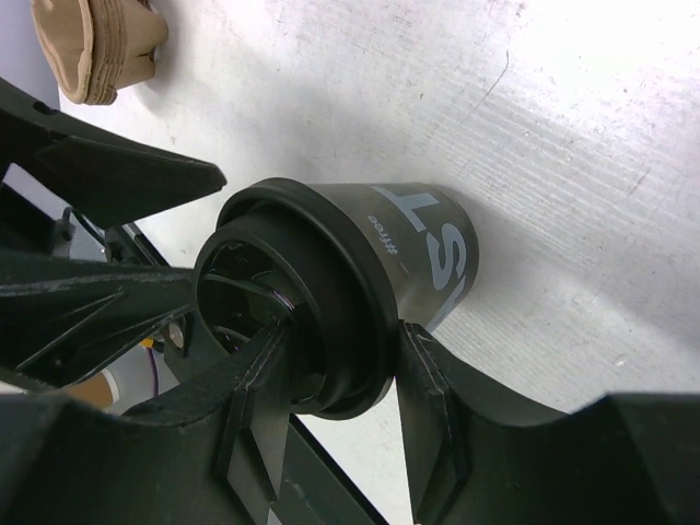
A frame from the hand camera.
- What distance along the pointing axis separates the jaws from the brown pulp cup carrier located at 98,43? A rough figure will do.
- 22 cm.
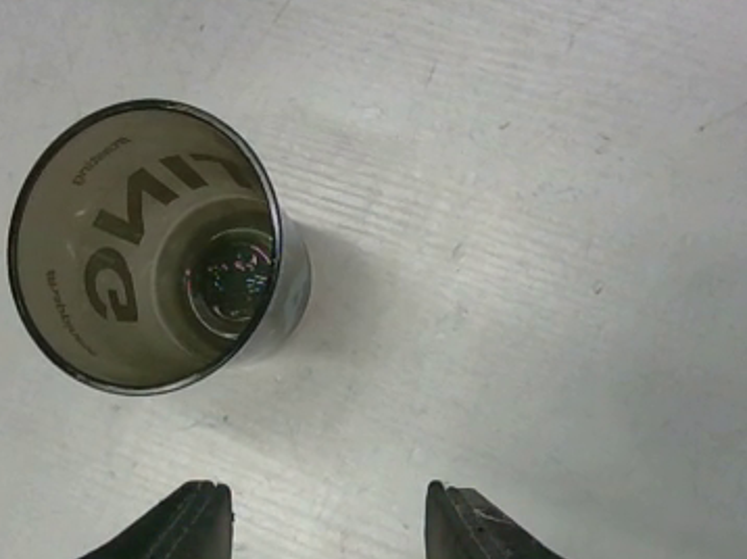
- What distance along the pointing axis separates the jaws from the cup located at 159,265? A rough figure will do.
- 16 cm.
